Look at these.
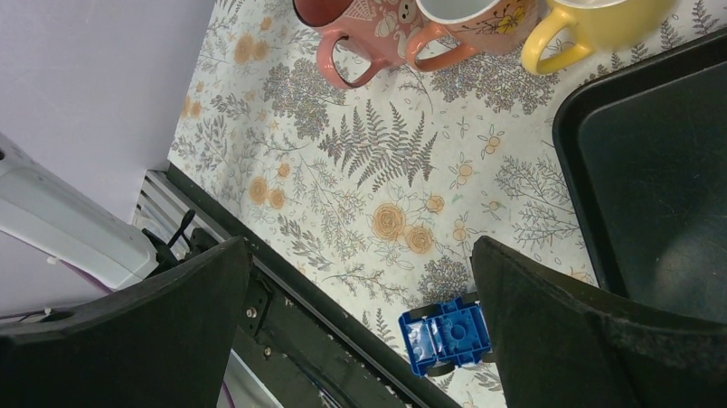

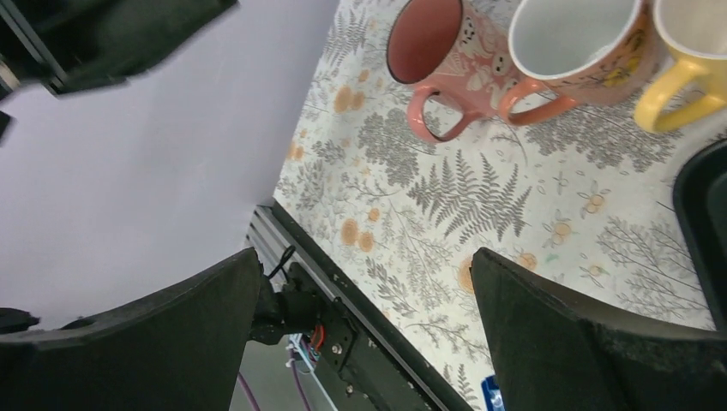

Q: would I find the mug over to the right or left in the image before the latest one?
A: right
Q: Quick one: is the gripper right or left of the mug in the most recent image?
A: left
